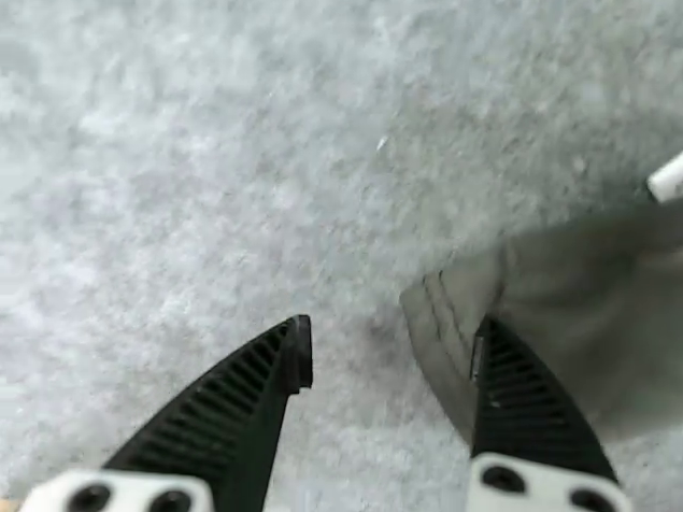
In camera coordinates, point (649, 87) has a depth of 5.1 inches.
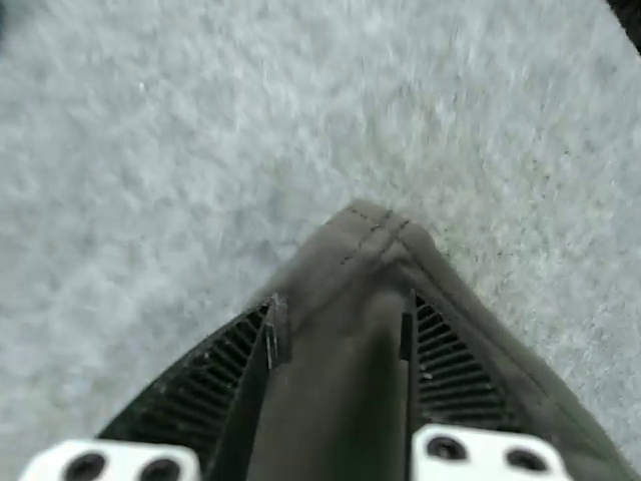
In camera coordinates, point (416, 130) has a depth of 5.9 inches.
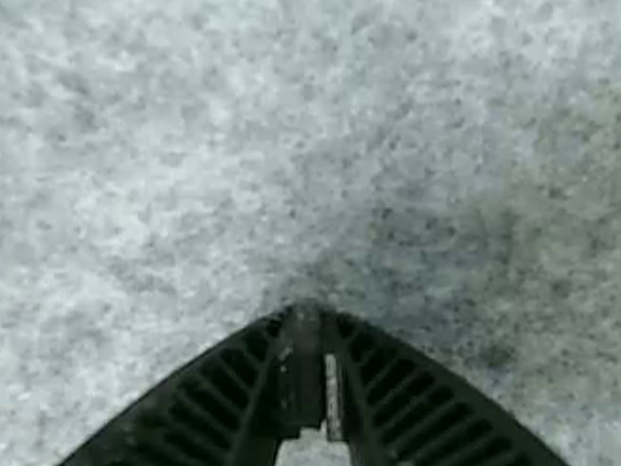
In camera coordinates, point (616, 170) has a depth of 4.2 inches.
